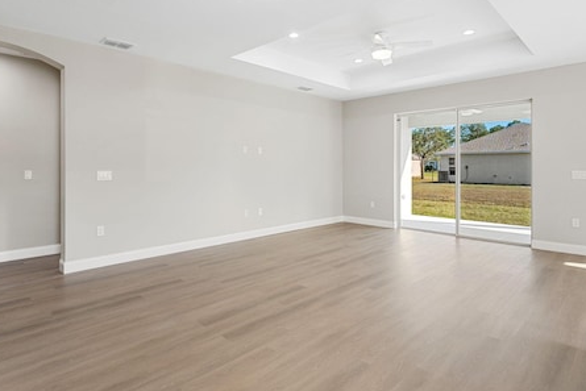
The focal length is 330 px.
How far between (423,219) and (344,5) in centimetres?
560

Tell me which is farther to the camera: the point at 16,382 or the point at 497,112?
the point at 497,112

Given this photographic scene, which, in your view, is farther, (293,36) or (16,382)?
(293,36)

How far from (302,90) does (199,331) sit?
5.16 meters

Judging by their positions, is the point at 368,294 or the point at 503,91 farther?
the point at 503,91

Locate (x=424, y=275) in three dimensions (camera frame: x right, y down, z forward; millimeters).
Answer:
(1586, 940, 4060)

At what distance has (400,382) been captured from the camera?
6.91ft

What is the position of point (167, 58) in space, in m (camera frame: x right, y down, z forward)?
(-1.82, -2.02, 4.71)

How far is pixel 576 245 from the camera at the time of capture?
4.94 m

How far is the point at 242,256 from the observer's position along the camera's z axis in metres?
4.97

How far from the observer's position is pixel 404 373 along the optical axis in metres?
2.20

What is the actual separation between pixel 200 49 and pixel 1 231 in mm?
3726

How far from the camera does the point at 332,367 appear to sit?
2257mm

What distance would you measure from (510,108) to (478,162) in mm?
1047

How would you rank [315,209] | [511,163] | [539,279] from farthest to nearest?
[315,209] → [511,163] → [539,279]

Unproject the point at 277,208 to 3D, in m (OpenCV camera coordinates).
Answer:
(-0.31, 0.22, 6.61)

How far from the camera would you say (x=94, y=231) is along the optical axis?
437 centimetres

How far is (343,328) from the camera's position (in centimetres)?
279

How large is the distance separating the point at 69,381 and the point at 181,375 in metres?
0.67

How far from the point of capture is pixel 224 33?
3.74 meters

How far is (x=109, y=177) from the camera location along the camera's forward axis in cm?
445

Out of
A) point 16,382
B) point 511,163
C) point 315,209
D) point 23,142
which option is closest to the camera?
point 16,382

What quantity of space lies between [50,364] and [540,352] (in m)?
3.36
